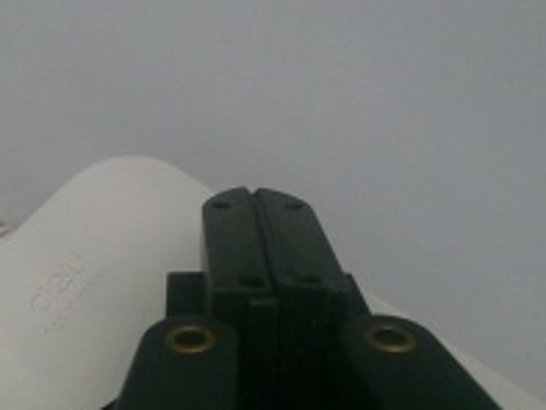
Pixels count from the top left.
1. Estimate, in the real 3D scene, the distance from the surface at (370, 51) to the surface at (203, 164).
approx 0.068 m
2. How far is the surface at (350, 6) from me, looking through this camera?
About 0.200 m from the camera.
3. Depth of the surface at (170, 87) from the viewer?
Depth: 0.170 m.
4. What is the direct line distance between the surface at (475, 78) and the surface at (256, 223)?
About 0.126 m.
